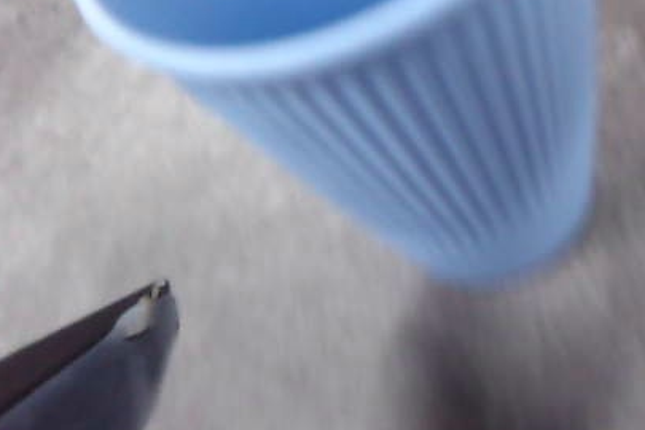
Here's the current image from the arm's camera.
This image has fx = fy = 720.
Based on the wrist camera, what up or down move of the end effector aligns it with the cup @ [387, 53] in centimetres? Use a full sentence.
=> The TCP, moving up or down in the tool frame to center on the cup @ [387, 53], needs to go 5 cm up.
